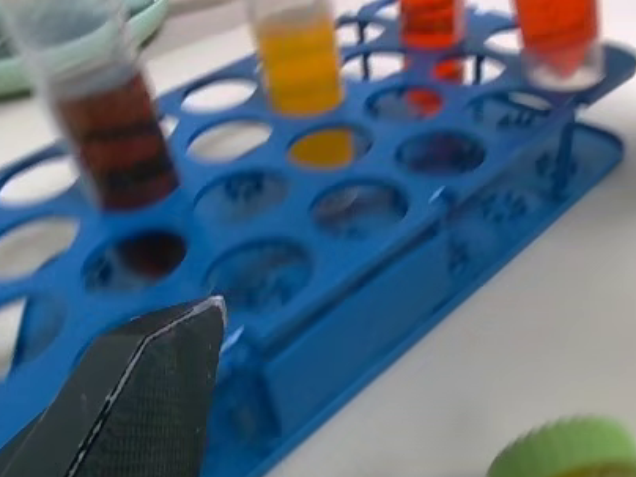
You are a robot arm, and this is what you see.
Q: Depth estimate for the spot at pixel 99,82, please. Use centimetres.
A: 16.8 centimetres
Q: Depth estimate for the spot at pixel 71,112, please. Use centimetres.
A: 17.0 centimetres
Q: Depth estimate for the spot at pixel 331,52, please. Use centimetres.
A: 21.5 centimetres
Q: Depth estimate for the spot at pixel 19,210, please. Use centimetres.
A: 20.0 centimetres
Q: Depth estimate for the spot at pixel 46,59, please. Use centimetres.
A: 16.0 centimetres
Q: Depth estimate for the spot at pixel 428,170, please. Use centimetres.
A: 19.5 centimetres
